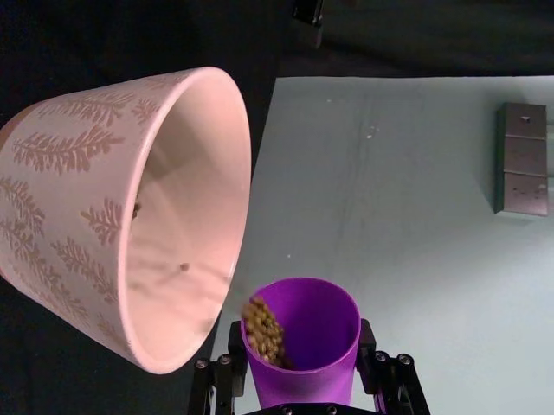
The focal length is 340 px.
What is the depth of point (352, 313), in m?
0.151
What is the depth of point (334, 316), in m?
0.161
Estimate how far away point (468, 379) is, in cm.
65.7
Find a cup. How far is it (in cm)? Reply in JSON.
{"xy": [125, 176], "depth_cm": 9.7}
